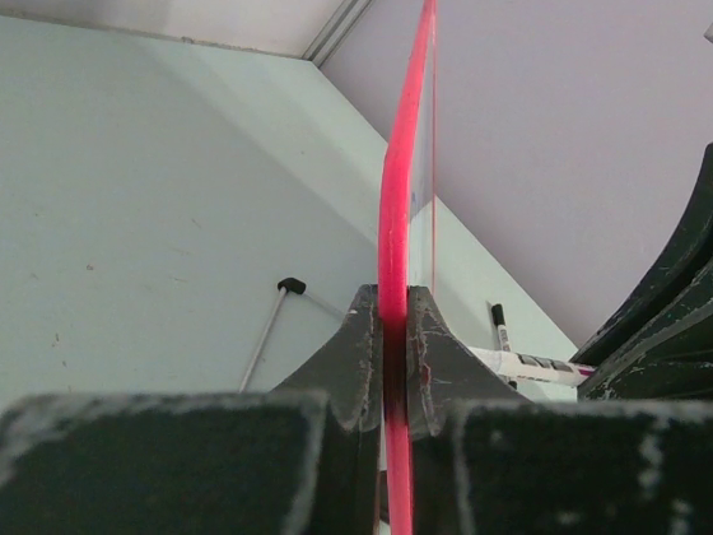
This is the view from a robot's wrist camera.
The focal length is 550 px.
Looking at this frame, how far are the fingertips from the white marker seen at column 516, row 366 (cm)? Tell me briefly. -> Something like 10.4 cm.
